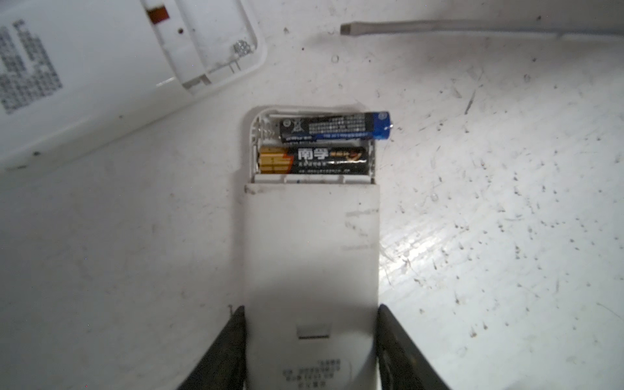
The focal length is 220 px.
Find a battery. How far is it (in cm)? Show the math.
Pixel: (304, 160)
Endpoints: (258, 160), (369, 160)
Size in the image = 369 − 258 = 111 px
Actual size ≈ 4.4 cm
Distance = focal length × actual size / size in the image = 220 × 4.4 / 111 = 8.7 cm
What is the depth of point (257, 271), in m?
0.083
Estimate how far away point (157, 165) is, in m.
0.094
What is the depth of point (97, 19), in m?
0.076
